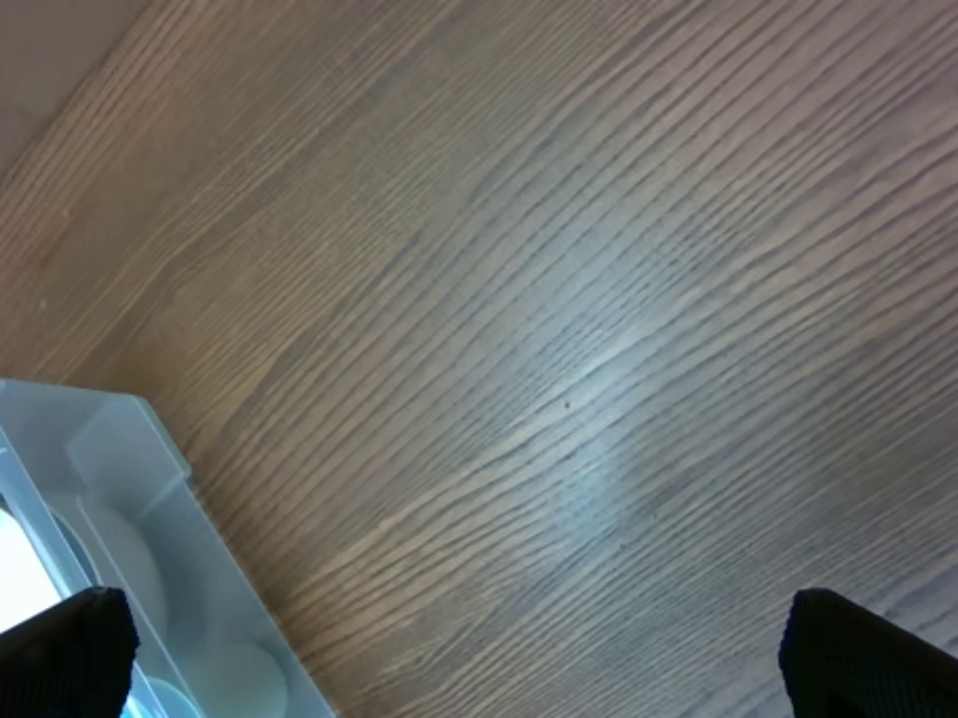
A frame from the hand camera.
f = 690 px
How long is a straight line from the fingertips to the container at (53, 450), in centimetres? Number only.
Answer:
34.5
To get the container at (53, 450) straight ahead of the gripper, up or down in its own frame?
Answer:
down
